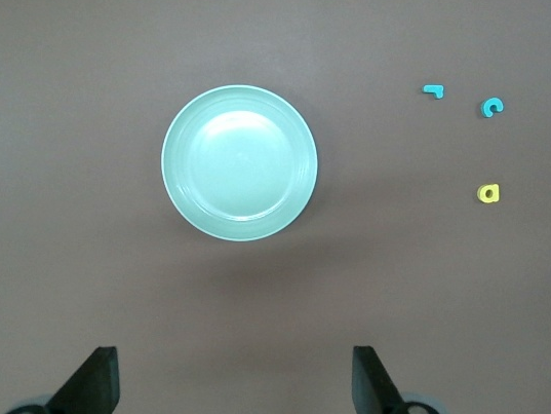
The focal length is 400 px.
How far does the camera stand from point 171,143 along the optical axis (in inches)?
19.73

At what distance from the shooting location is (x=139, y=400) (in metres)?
0.591

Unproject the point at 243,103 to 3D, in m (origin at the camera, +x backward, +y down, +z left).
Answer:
(-0.502, -0.131, 0.041)

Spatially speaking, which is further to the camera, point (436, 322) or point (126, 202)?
point (436, 322)

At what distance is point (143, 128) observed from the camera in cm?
51.4

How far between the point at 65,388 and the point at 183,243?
43.4 cm

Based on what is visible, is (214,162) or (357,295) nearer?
(214,162)

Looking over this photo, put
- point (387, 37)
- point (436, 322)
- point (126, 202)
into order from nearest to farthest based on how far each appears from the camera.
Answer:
point (387, 37) < point (126, 202) < point (436, 322)

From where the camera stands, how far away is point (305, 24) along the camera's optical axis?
0.494 m

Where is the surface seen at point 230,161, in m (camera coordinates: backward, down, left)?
(-0.520, -0.059, 0.059)

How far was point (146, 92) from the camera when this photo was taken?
0.506 metres

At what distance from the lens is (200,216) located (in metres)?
0.522

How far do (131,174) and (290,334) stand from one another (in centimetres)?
31.6

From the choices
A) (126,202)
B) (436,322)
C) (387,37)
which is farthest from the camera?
(436,322)

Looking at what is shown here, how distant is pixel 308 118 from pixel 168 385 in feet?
1.433

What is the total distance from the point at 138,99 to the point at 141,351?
14.13 inches

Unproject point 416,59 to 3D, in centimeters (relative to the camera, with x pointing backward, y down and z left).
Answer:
(-50.5, -18.7, -17.7)

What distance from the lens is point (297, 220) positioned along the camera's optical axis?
542mm

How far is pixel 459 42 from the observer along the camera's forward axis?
0.502m

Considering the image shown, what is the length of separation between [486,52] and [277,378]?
52.6cm

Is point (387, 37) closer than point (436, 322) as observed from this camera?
Yes

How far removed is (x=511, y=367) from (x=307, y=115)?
47.2 cm

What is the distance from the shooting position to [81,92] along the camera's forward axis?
503 mm
